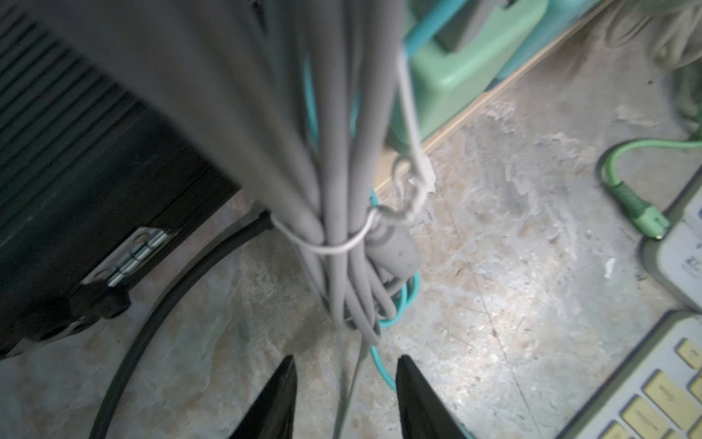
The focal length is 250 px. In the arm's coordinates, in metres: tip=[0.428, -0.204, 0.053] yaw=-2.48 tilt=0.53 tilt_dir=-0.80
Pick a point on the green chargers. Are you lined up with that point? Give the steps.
Green chargers: pixel (456, 77)
Spot straight below the gripper: (351, 324)
Error right in the image ~ 0.032 m
Error up in the image ~ 0.084 m
Image right, in the arm's axes = (cos(yaw), sin(yaw)) = (cos(-2.48), sin(-2.48)) = (-0.789, -0.614)
Image up, in the arm's axes = (-sin(yaw), cos(yaw)) = (0.614, -0.789)
Move = error right * image right + error up * image up = 0.032 * (-0.789, -0.614) + 0.084 * (0.614, -0.789) = (0.026, -0.086) m
Target = tip + move = (0.428, -0.204) + (0.026, -0.086) = (0.454, -0.290) m
Distance to move = sqrt(0.026**2 + (-0.086)**2) = 0.090 m
Lined up (within 0.02 m)? 0.090 >= 0.02, so no
